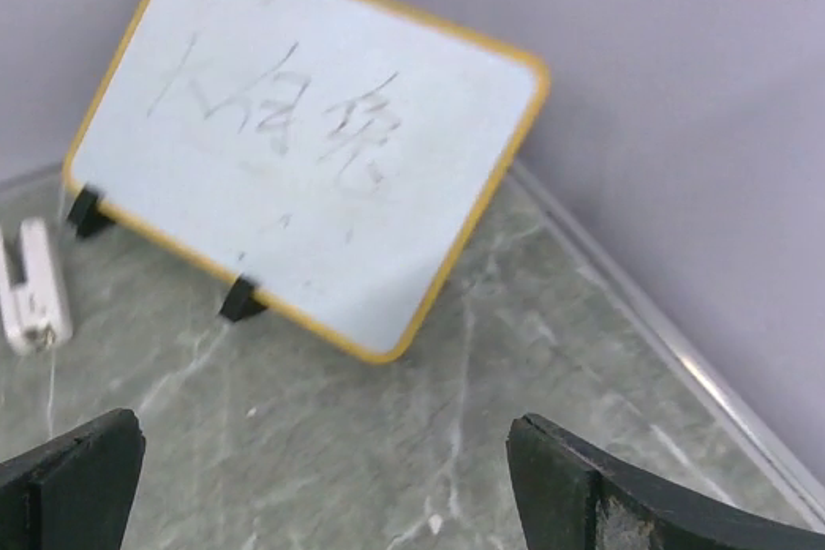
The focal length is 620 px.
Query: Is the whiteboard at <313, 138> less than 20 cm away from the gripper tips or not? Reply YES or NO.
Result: NO
